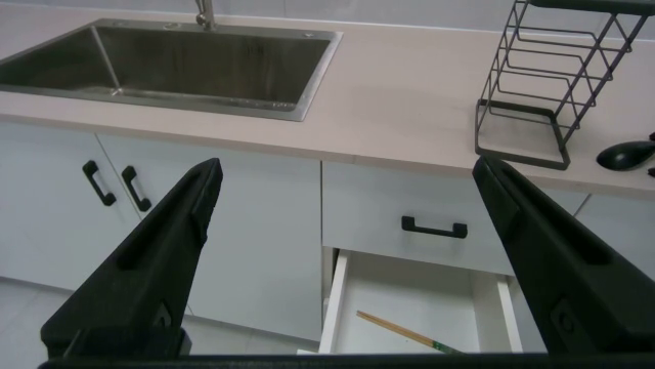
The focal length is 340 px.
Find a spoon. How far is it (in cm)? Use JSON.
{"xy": [626, 154], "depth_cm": 43.6}
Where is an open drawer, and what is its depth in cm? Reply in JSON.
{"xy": [415, 309], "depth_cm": 72.5}
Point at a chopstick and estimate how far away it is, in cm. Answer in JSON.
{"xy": [405, 331], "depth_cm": 69.2}
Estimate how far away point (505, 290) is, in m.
0.61
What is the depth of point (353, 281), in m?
0.77
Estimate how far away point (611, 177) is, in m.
0.43
